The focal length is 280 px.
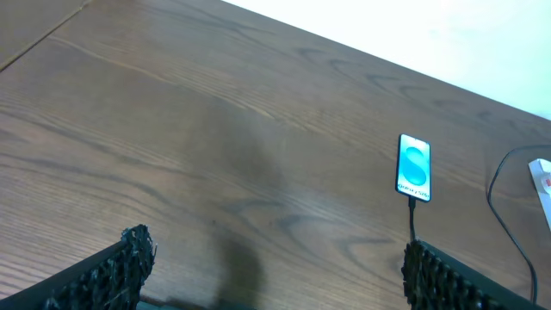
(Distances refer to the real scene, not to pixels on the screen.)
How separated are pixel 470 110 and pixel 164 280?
2.744 ft

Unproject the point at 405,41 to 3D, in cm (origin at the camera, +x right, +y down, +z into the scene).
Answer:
(34.1, -30.2, 74.1)

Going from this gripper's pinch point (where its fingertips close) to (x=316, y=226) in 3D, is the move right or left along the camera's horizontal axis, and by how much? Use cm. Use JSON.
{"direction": "right", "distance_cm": 7.0}

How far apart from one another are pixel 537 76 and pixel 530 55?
7.5 cm

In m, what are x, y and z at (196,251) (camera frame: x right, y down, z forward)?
(-0.125, 0.148, 0.431)

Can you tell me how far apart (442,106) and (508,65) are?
19.4 centimetres

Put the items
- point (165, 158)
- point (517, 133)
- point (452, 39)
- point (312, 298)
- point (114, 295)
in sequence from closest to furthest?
point (114, 295) < point (312, 298) < point (165, 158) < point (452, 39) < point (517, 133)

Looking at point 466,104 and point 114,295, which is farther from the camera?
point 466,104

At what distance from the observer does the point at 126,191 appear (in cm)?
45.5

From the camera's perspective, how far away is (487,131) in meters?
0.730

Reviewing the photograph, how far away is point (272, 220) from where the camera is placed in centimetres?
48.2

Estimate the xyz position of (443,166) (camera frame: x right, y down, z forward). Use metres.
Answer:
(0.379, 0.027, 0.633)

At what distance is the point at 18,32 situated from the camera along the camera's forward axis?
0.570m

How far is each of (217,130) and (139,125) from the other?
0.144 meters

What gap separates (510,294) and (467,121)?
81.9 centimetres

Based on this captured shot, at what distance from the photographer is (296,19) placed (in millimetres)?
769

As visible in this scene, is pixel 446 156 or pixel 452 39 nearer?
pixel 446 156

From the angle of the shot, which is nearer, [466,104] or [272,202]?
[272,202]

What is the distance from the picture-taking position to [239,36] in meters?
0.715

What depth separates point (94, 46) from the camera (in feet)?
1.961

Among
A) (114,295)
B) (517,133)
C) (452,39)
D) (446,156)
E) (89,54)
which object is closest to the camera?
(114,295)

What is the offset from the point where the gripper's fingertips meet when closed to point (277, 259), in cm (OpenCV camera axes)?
(0.1, 13.5, 35.5)

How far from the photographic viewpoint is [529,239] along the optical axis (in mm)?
577

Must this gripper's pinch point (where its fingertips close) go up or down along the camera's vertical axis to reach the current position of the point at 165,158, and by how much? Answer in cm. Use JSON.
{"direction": "up", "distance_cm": 2.7}

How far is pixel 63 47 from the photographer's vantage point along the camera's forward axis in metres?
0.579

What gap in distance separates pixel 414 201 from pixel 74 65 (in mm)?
742

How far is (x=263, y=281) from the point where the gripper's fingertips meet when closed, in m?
0.371
